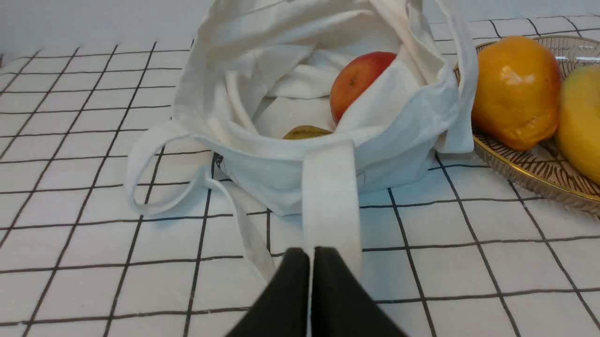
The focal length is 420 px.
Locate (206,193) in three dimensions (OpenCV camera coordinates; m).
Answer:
(-0.073, 0.015, 0.324)

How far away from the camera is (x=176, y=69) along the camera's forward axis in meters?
0.475

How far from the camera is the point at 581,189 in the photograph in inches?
12.09

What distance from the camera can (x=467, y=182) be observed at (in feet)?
1.091

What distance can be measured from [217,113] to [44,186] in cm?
15.2

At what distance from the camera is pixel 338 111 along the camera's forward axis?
1.058 feet

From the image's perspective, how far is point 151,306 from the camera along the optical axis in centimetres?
25.6

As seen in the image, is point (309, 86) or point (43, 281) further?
point (309, 86)

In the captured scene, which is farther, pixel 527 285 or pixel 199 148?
pixel 199 148

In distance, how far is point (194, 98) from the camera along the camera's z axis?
1.024ft

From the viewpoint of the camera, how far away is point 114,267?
0.277m

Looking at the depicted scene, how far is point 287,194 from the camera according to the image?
0.269m

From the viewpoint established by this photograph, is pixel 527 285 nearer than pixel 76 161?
Yes

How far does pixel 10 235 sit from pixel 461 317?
0.305 m

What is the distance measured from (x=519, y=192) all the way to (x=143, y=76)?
387mm

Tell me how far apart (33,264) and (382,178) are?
24.2 cm

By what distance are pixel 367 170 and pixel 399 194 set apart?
0.057 m

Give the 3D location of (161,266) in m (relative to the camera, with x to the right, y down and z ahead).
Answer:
(-0.092, 0.061, 0.277)

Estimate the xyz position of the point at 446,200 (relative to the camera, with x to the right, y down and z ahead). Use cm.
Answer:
(10.9, 2.0, 31.9)

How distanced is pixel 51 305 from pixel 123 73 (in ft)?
0.949

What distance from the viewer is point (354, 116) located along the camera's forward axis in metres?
0.251
